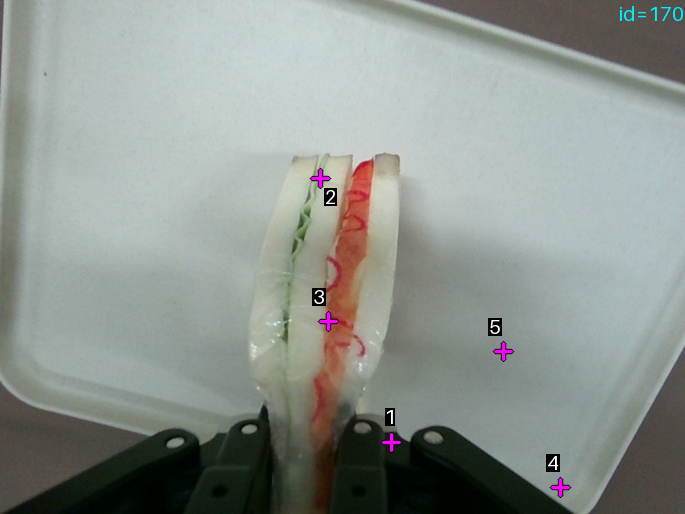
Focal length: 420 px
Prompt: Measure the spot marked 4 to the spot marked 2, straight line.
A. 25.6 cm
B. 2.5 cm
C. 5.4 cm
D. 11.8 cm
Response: A

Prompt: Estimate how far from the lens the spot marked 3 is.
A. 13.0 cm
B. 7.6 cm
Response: A

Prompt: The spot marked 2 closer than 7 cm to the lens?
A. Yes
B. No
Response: B

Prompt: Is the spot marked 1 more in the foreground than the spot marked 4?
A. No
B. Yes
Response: B

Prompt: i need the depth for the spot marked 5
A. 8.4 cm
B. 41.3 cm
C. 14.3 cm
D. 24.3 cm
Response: D

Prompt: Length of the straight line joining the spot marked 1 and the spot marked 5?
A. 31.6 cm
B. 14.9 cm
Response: B

